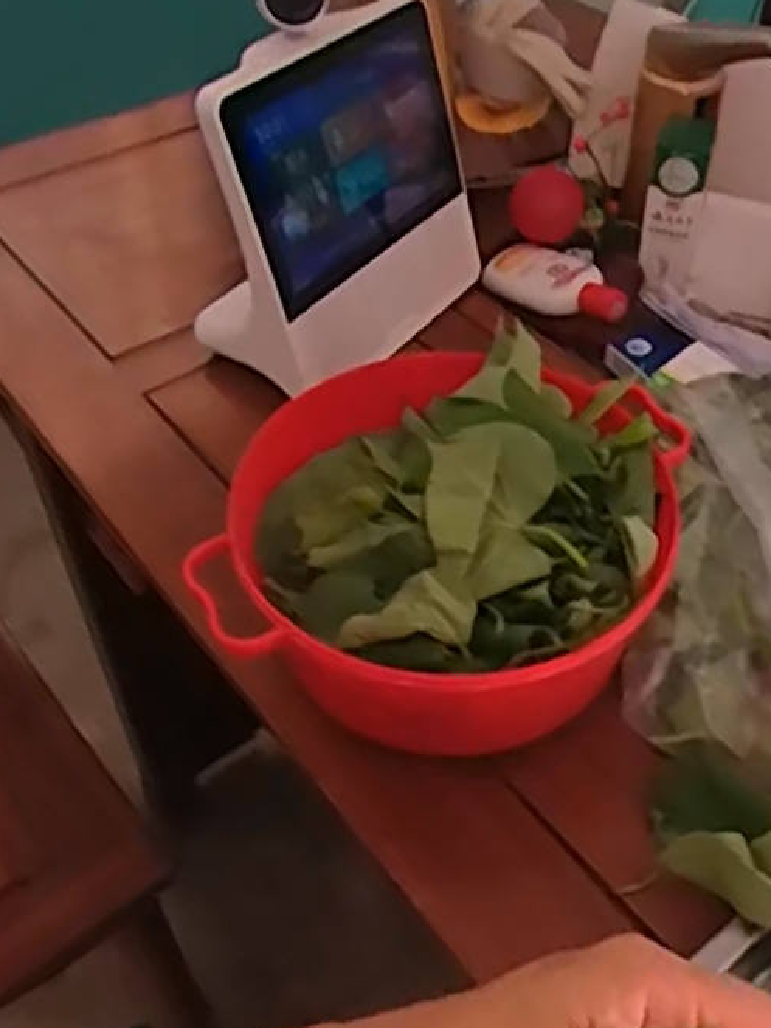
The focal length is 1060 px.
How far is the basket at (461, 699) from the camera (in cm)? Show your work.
Opposite edges: (183, 562), (676, 559)
Real size ~ 24.5 cm
Apparent size = sqrt((676 - 183)**2 + (562 - 559)**2) = 493 px
Depth = focal length * real size / apparent size = 1060 * 24.5 / 493 = 52.7 cm
